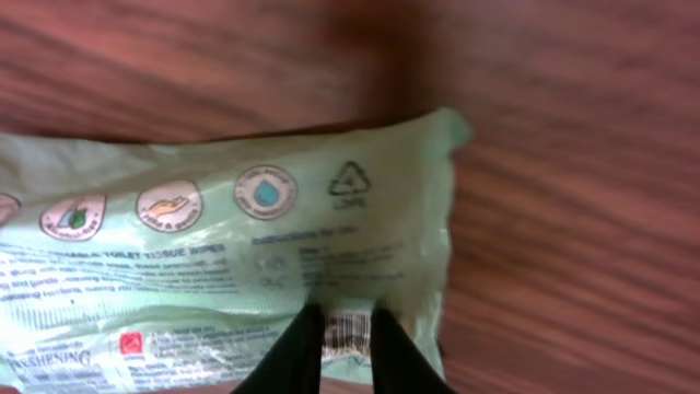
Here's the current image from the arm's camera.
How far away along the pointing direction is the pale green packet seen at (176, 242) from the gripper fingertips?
Close to 0.008 metres.
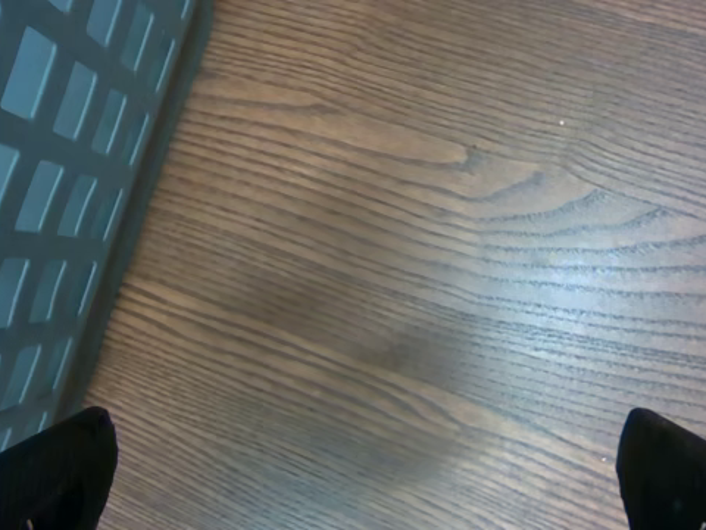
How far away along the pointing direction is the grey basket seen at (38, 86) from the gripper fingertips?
Close to 0.091 metres.
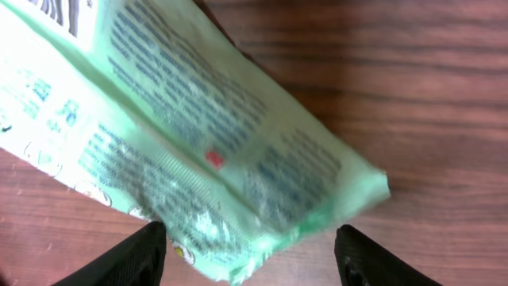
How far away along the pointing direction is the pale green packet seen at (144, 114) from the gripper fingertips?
Close to 0.012 metres.
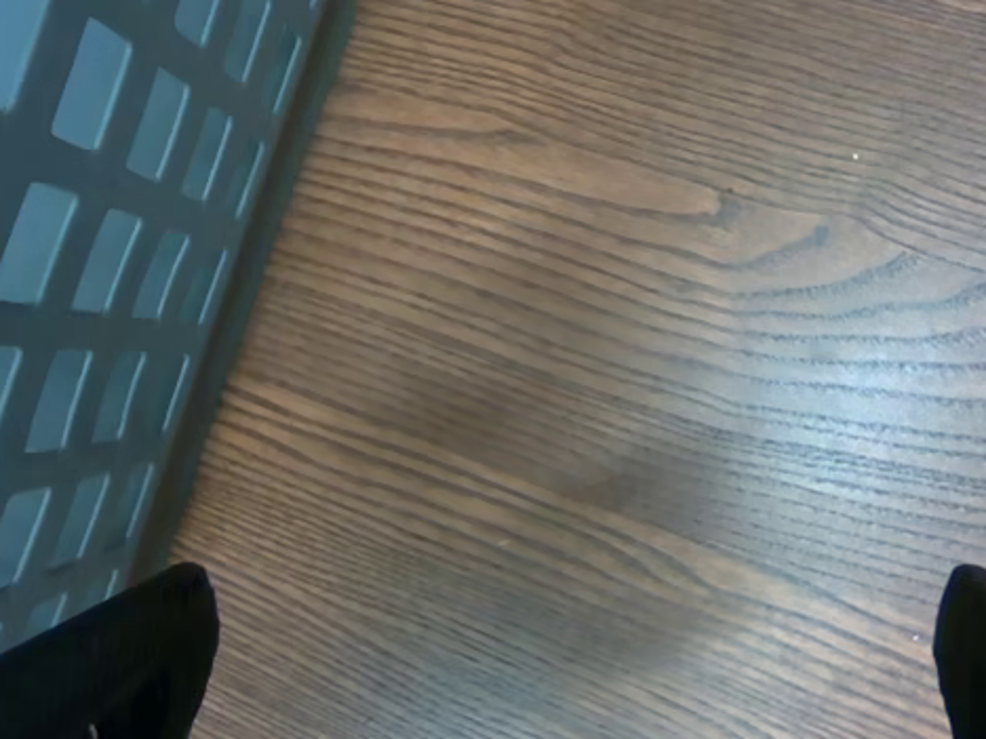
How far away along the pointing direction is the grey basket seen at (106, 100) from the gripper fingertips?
Close to 0.085 metres.
